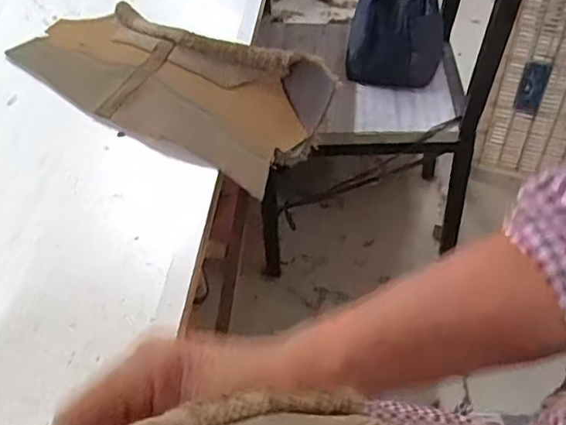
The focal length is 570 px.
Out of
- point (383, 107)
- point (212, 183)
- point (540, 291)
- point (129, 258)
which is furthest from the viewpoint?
point (383, 107)

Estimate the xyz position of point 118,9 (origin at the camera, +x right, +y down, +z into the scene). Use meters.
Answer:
(-0.184, -0.227, 0.646)

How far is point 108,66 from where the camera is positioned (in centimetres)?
58.9

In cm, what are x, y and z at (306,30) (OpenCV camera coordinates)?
(5.2, -39.8, 124.8)

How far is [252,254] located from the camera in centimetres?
123.0

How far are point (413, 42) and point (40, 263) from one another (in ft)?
2.824

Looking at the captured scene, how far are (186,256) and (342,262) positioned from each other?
84.9cm

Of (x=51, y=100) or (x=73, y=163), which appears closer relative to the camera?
(x=73, y=163)

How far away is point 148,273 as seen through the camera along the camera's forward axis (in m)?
0.432

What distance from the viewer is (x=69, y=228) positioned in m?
0.470

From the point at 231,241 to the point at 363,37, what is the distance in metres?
0.461

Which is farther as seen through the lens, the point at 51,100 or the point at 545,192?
the point at 51,100

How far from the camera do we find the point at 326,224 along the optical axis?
1.250 meters

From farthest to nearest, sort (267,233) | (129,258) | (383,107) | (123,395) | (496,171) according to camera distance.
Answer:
(496,171) → (267,233) → (383,107) → (129,258) → (123,395)

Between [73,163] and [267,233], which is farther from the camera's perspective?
[267,233]

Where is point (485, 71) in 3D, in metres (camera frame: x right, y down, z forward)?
(0.340, -0.237, 0.948)

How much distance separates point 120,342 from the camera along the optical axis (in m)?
0.392

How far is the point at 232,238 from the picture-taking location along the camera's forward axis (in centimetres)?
107.0

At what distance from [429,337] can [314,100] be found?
1.001ft

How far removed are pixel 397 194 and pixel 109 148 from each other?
2.959 ft

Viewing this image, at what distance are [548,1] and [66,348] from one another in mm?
1071

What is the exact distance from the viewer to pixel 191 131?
52.1 cm

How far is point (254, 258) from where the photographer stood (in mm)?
1234
